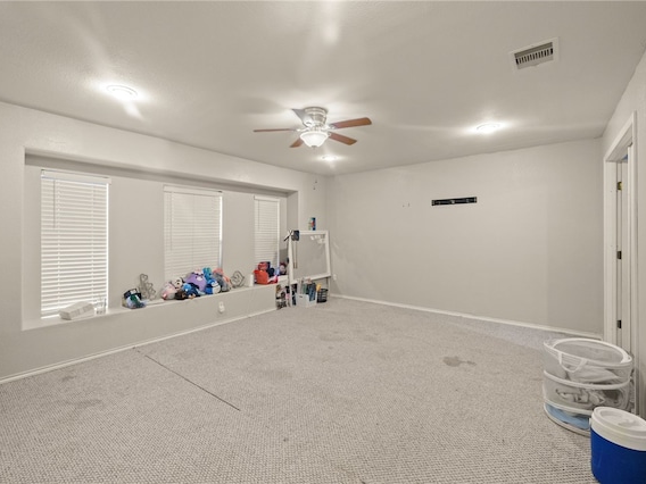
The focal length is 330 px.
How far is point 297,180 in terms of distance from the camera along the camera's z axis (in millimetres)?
6209

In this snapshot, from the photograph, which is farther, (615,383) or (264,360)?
(264,360)

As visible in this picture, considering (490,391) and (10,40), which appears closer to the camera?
(10,40)

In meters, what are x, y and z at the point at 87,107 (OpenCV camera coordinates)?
(-2.23, -1.27, 3.03)

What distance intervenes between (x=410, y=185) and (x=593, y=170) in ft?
8.05

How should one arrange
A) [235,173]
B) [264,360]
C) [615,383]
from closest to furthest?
1. [615,383]
2. [264,360]
3. [235,173]

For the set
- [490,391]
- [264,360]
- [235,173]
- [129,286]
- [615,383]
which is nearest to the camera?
[615,383]

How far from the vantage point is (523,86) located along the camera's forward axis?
9.13 feet

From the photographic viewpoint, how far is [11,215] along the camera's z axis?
2.93 metres

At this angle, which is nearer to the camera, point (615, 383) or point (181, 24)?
point (181, 24)

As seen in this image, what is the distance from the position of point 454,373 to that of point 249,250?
3.78m

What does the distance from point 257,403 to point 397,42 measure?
2.77 metres

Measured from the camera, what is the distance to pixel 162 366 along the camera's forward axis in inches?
129

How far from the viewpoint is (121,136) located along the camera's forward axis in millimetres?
3708

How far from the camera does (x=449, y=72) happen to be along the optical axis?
252 cm

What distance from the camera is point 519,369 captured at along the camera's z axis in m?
3.27

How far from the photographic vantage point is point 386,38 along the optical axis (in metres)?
2.05

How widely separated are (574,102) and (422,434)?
3.23 meters

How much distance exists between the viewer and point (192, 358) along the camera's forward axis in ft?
11.4

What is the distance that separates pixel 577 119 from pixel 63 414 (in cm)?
548

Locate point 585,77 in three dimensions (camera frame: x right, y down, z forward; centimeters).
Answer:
(205, -129, 266)

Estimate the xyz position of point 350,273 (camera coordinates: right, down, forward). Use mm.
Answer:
(550, 634, 6685)

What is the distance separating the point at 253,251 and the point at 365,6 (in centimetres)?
454
